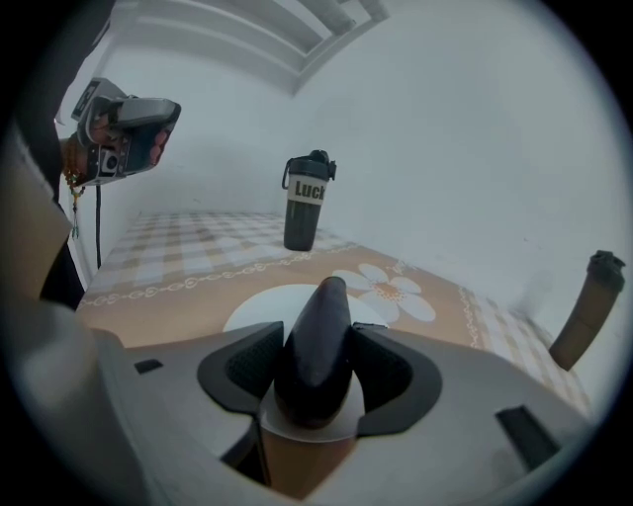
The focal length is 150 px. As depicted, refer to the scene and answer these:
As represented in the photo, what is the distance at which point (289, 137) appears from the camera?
0.666 m

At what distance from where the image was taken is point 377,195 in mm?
437

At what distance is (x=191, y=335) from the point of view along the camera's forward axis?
9.8 cm

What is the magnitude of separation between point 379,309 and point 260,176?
30.42 inches

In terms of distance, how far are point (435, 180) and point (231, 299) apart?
517mm

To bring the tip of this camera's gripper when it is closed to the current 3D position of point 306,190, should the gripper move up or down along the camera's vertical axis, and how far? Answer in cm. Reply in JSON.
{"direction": "up", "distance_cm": 17.2}

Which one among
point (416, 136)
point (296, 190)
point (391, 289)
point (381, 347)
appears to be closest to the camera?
point (381, 347)

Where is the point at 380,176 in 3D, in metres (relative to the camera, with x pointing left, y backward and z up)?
(-0.195, -0.420, 0.236)

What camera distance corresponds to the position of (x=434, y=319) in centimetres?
17.5

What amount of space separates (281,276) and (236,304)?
8.5 centimetres

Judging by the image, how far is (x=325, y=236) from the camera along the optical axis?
49.7cm

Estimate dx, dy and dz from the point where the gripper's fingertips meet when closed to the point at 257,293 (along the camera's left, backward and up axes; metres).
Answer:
(0.069, -0.071, 0.000)

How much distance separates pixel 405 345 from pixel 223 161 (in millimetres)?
812

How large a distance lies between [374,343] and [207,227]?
470 millimetres

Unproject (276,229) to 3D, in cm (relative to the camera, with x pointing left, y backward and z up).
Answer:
(13.3, -46.4, 6.9)

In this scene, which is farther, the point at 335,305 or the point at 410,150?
the point at 410,150

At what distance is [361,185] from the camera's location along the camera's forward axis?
0.466 meters

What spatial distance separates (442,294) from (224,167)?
0.884 meters

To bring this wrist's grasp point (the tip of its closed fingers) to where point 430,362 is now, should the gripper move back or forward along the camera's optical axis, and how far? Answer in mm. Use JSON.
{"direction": "back", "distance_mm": 62}

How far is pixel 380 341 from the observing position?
0.236 ft

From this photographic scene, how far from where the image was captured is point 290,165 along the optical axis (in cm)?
27.5

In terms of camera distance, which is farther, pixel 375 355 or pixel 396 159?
pixel 396 159

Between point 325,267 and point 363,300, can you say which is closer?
point 363,300

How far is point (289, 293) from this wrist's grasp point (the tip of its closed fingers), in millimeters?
71

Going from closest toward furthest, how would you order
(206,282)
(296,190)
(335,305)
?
1. (335,305)
2. (206,282)
3. (296,190)

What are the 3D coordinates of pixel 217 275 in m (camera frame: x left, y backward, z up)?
(0.145, -0.189, -0.034)

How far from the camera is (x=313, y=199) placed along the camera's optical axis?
0.289 m
